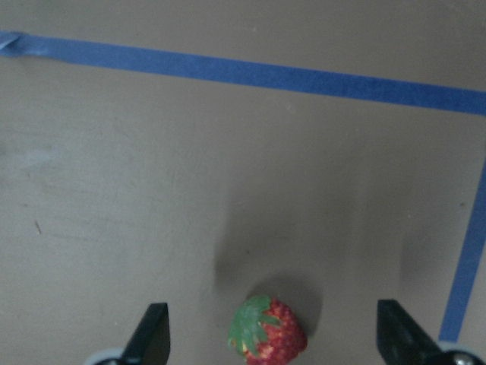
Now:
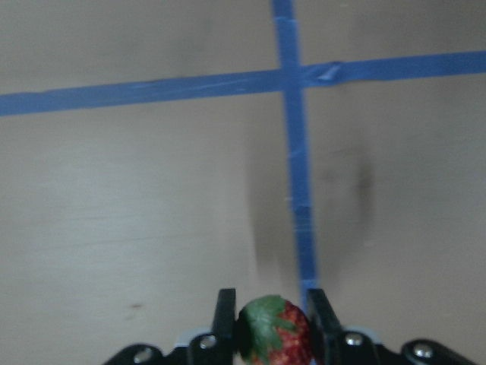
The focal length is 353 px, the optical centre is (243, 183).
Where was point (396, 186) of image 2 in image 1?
[71, 178]
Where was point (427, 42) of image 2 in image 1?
[114, 33]
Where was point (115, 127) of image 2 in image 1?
out of view
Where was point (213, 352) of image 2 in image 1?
on the gripper
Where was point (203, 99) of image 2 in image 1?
out of view
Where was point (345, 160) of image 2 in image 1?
[20, 138]
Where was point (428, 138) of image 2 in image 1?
[108, 135]
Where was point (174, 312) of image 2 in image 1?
out of view
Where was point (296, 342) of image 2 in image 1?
moved
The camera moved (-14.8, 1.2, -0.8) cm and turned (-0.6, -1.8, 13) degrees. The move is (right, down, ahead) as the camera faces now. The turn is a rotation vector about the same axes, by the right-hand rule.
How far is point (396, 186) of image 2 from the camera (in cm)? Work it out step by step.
In image 1: (71, 178)
Lens distortion: small
Corrected for the turn = (71, 178) rotated by (0.6, 1.8, -13) degrees = (87, 211)
Parallax in x = 87 − 396 = -309 px
Pixels from centre = 87 − 243 = -156 px
Depth = (focal length × move right − pixels from centre × move ahead) ÷ parallax = (353 × (-14.8) − (-156) × (-0.8)) ÷ (-309) = (-5224.4 − 124.8) ÷ (-309) = -5349.2 ÷ (-309) = 17.3 cm
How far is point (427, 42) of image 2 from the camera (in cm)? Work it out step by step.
In image 1: (114, 33)
Lens distortion: small
Corrected for the turn = (114, 33) rotated by (0.6, 1.8, -13) degrees = (95, 62)
Parallax in x = 95 − 427 = -332 px
Pixels from centre = 95 − 243 = -148 px
Depth = (focal length × move right − pixels from centre × move ahead) ÷ parallax = (353 × (-14.8) − (-148) × (-0.8)) ÷ (-332) = (-5224.4 − 118.4) ÷ (-332) = -5342.8 ÷ (-332) = 16.1 cm
